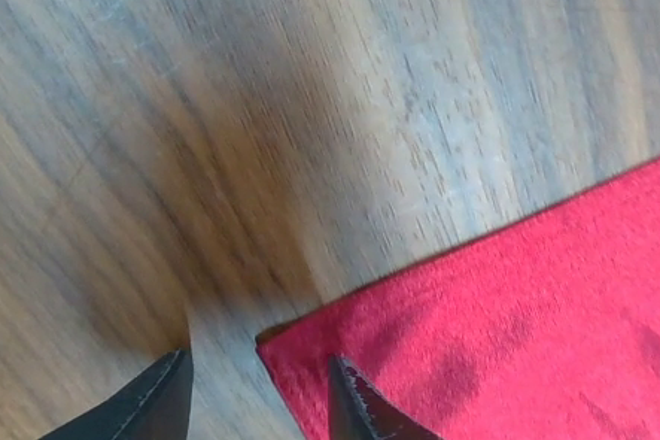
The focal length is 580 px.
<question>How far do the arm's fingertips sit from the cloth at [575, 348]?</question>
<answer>Approximately 8.5 centimeters</answer>
